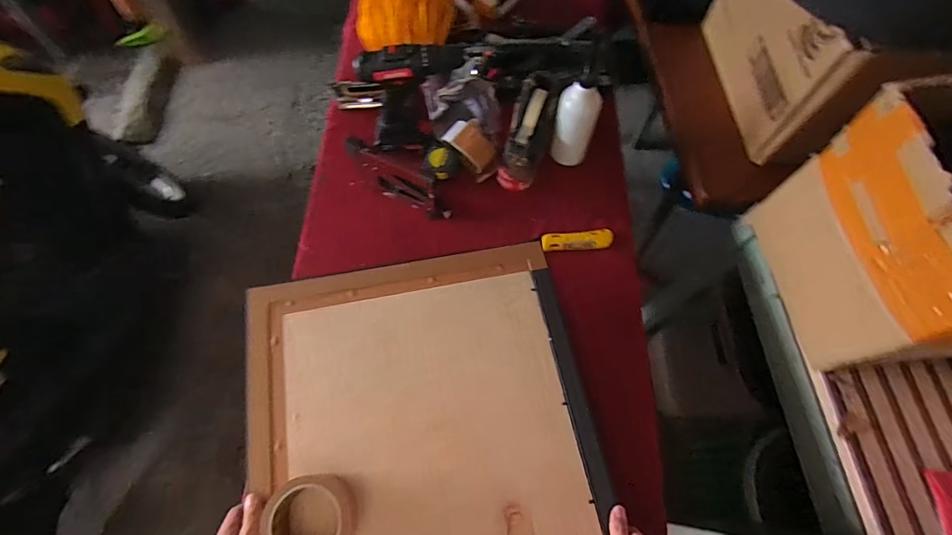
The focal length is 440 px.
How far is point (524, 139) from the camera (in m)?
0.780
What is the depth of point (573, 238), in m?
0.776
